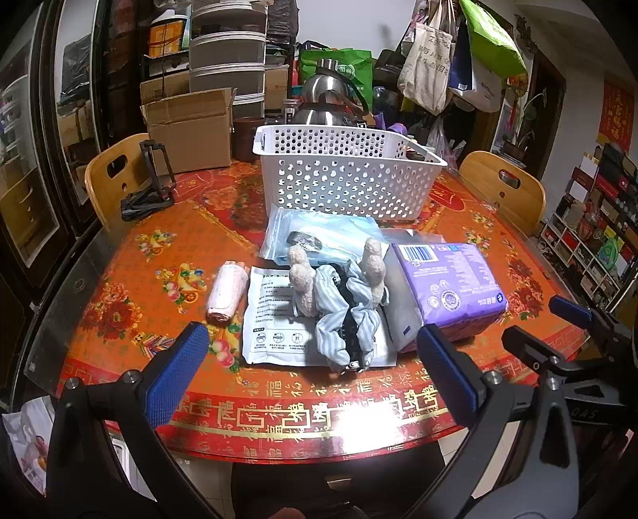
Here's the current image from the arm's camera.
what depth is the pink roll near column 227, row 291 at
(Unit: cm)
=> About 24.1 centimetres
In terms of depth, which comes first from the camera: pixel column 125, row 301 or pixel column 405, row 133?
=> Pixel column 125, row 301
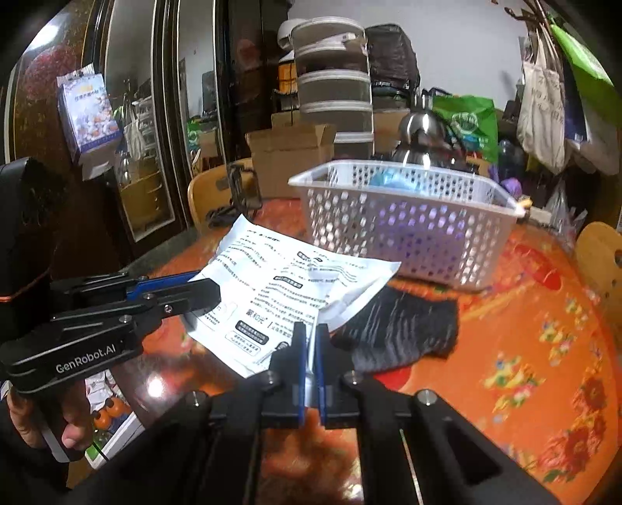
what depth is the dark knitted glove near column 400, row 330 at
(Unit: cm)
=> About 20.5 centimetres
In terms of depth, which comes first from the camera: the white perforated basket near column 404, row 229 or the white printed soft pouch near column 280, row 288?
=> The white printed soft pouch
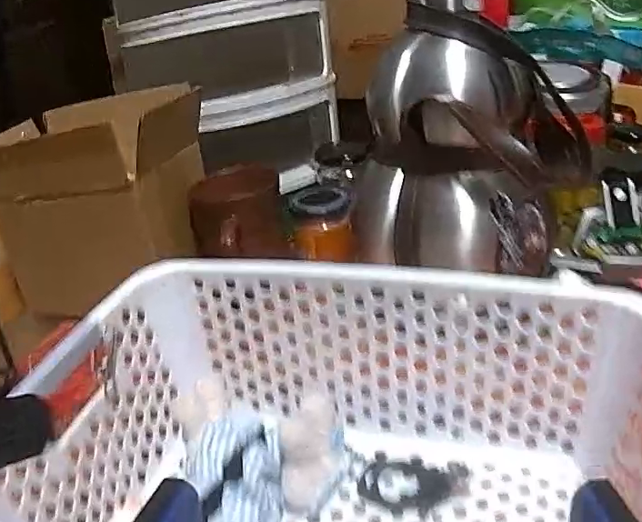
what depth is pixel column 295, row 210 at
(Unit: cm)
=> About 52.7 centimetres
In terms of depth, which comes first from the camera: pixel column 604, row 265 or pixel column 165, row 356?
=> Pixel column 165, row 356
